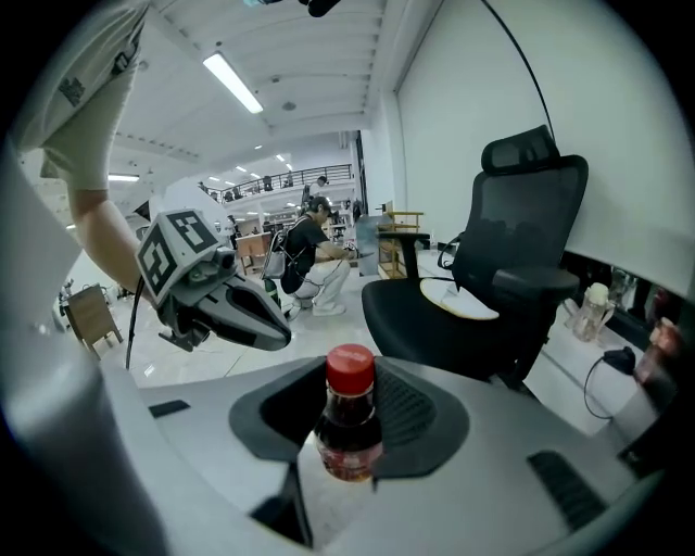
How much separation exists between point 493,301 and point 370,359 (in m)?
0.651

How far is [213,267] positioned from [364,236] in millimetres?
2117

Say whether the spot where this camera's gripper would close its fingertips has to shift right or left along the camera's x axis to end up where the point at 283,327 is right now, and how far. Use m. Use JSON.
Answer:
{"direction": "left", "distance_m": 0.077}

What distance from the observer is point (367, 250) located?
2241 mm

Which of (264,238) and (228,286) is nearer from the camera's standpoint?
(228,286)

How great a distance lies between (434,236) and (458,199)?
48.7cm

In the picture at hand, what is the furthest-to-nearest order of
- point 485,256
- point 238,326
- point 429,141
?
point 429,141 > point 485,256 > point 238,326

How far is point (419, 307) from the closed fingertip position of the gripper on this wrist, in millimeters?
444

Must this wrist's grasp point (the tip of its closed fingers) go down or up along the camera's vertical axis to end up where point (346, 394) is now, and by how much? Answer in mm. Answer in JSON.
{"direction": "down", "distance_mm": 20}

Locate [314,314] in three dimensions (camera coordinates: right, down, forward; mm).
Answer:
(-337, 315, 1420)

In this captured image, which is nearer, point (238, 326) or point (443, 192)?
point (238, 326)

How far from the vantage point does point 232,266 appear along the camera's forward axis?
0.188 metres

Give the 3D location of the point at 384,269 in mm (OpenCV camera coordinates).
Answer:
(399, -113, 1948)

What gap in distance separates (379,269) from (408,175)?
132.7cm

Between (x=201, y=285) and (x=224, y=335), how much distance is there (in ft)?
0.197

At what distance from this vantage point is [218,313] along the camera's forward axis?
0.140 m

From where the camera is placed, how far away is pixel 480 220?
60.6 cm

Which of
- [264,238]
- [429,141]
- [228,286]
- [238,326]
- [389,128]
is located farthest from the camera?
[264,238]

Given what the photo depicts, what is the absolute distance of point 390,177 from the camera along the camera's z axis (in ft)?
6.754

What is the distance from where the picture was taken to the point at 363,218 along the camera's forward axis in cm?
209.3

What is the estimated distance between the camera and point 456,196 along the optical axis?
109.7 centimetres

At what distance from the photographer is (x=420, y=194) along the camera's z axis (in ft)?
5.473

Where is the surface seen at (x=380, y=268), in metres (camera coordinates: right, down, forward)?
(0.375, -0.137, 2.114)

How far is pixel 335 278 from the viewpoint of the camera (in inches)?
49.74

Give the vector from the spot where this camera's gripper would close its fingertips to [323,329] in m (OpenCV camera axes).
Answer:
(-0.215, 0.335, 1.106)

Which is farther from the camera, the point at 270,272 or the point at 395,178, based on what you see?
the point at 395,178

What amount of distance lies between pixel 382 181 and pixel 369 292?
8.121 feet
